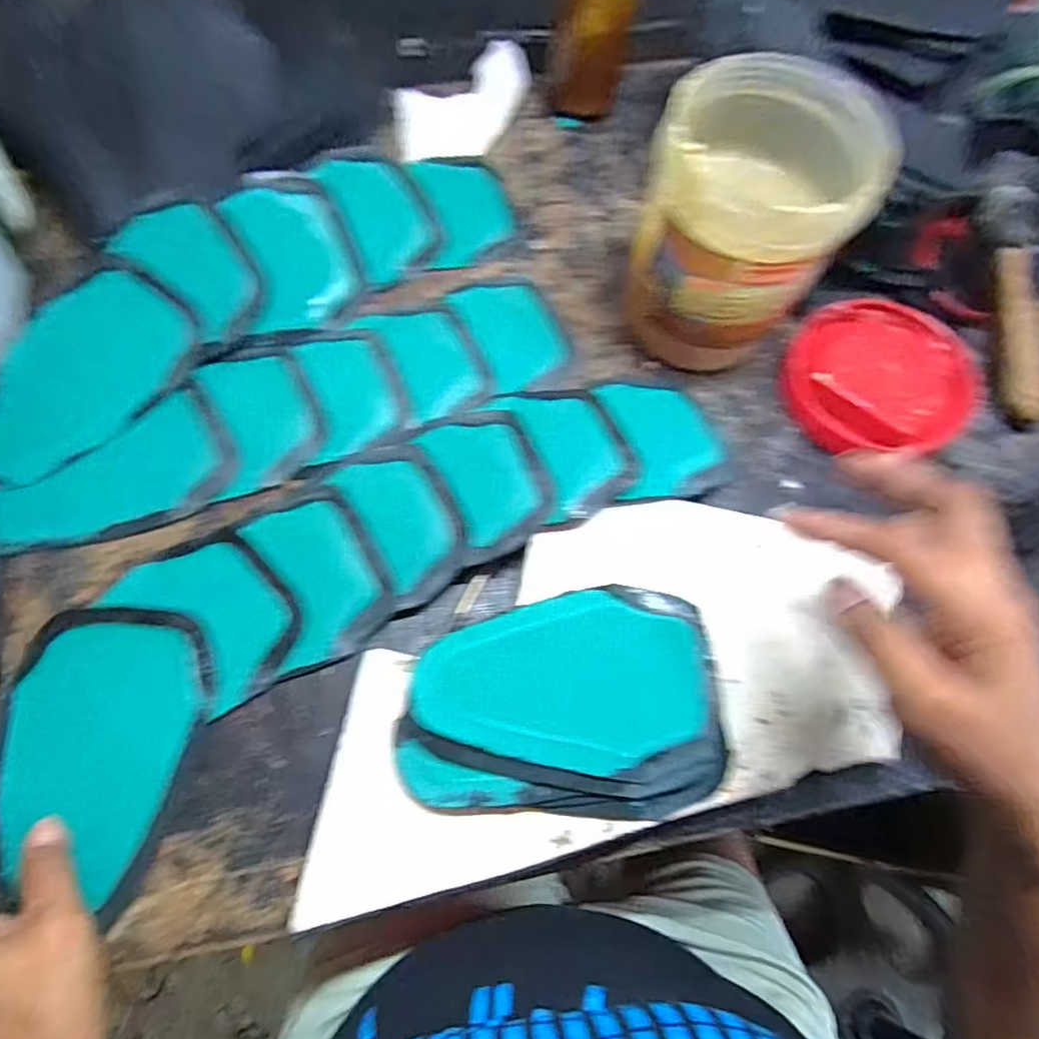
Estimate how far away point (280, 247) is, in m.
0.413
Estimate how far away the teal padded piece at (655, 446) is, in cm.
39.2
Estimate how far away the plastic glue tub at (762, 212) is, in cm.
37.4
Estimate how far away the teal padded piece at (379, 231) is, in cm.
43.7
